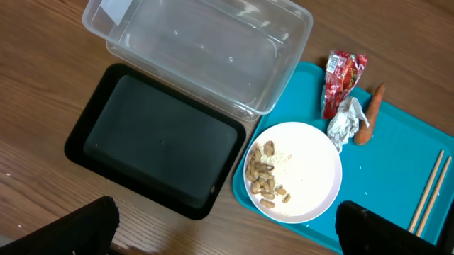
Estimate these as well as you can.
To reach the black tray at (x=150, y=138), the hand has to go left.
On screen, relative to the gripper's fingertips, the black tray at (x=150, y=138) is higher.
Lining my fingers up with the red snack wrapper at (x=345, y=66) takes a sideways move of 22 cm right.
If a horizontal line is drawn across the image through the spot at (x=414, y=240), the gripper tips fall above it.
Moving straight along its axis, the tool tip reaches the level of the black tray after 31 cm.
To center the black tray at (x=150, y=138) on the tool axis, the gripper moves 14 cm left and 13 cm down.
